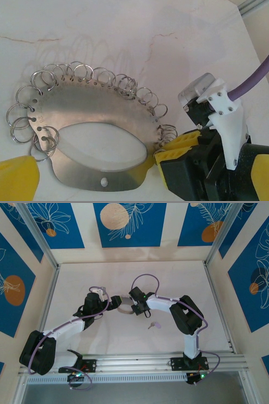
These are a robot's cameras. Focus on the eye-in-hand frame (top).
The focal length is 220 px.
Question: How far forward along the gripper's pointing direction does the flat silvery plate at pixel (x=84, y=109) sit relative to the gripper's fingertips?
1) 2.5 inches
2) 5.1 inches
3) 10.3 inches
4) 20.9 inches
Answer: 2) 5.1 inches

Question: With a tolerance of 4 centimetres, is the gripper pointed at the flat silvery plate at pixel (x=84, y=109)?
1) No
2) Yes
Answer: 1) No

